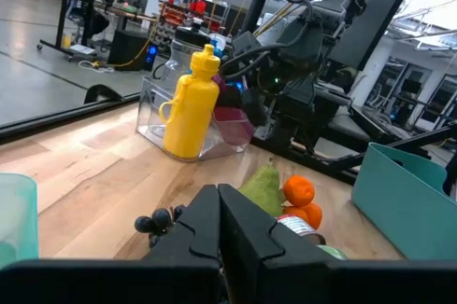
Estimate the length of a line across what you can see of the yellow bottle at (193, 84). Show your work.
Actual span ≈ 19.2 cm
Edge pixels: (173, 153), (205, 44)
Span in pixels = √((205 - 173)² + (153 - 44)²) = 114 px
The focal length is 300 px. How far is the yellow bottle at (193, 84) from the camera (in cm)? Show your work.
Depth = focal length · actual span / span in pixels = 300 · 19.2 / 114 = 50.5 cm
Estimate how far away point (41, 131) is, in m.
0.47
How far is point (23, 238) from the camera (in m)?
0.26
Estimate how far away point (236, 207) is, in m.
0.09
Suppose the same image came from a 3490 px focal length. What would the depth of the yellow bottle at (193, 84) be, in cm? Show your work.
Depth = focal length · actual span / span in pixels = 3490 · 19.2 / 114 = 587.8 cm
